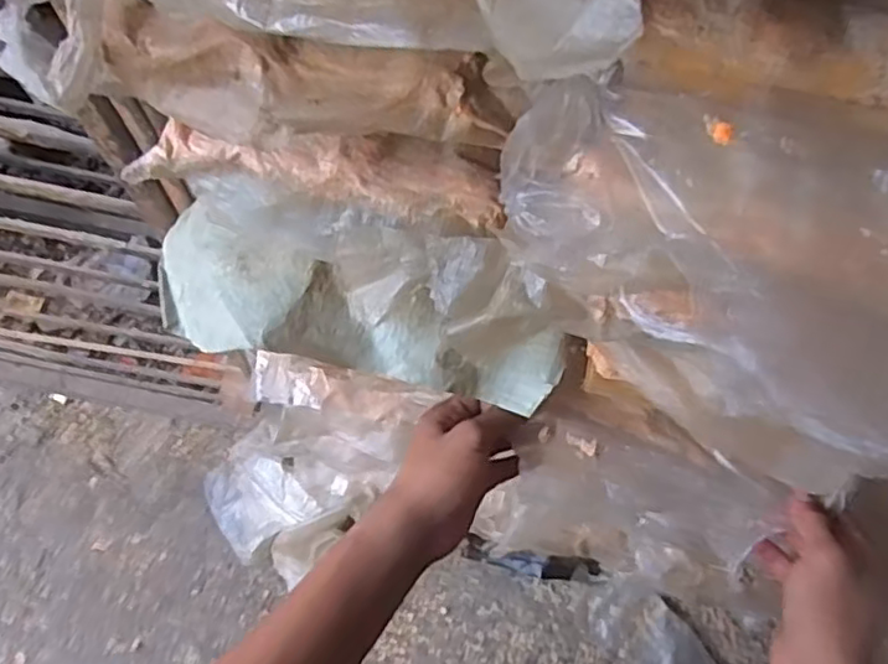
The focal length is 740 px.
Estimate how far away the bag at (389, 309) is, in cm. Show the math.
Endpoints: (162, 256), (565, 335)
True size ≈ 24.8 cm
Size in pixels = √((565 − 162)² + (335 − 256)²) = 411 px
Distance from the camera = focal length × true size ÷ size in pixels = 740 × 24.8 ÷ 411 = 44.7 cm
